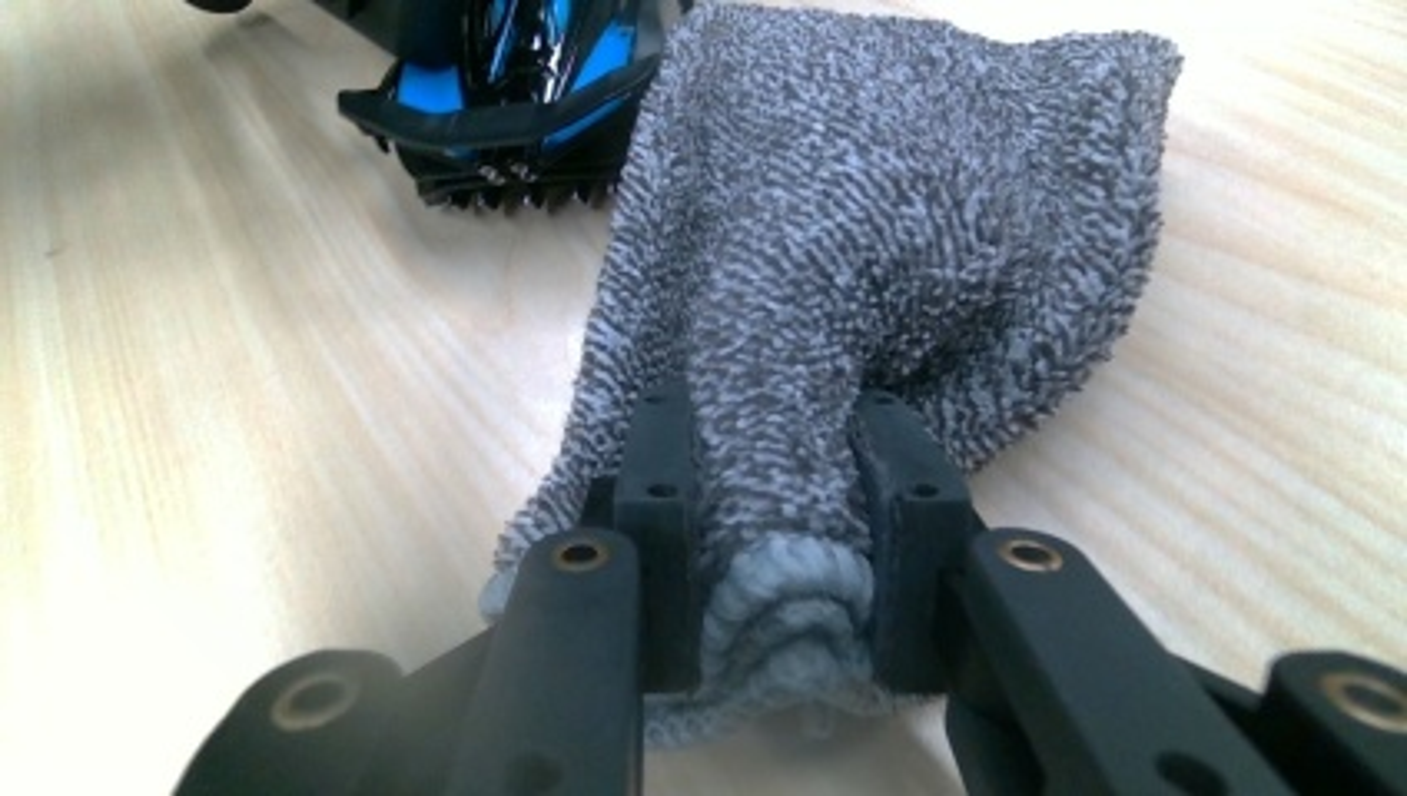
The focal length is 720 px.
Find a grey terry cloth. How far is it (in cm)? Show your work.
Position in the image: (887, 227)
Edge pixels: (597, 289), (1026, 430)
Apparent size = sqrt((1026 - 597)**2 + (430 - 289)**2) = 452 px
Real size ~ 6.1 cm
Distance = focal length * real size / apparent size = 720 * 6.1 / 452 = 9.7 cm
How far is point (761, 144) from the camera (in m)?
0.097
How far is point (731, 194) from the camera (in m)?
0.096
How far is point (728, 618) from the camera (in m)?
0.073
